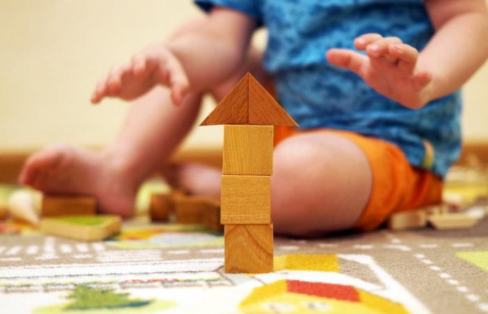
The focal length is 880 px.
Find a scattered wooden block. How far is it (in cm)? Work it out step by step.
Pixel: (82, 226)
Edge pixels: (40, 226), (120, 226)
Size in the image = 120 - 40 = 80 px
Physical size ≈ 8.7 cm
Depth = focal length * physical size / size in the image = 880 * 8.7 / 80 = 95.7 cm
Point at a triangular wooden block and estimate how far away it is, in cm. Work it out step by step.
Pixel: (249, 107)
Edge pixels: (217, 106), (295, 122)
Size in the image = sqrt((295 - 217)^2 + (122 - 106)^2) = 80 px
Physical size ≈ 6.5 cm
Depth = focal length * physical size / size in the image = 880 * 6.5 / 80 = 71.5 cm
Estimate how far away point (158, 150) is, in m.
1.191
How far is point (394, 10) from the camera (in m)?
1.061
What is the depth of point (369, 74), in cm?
85.2
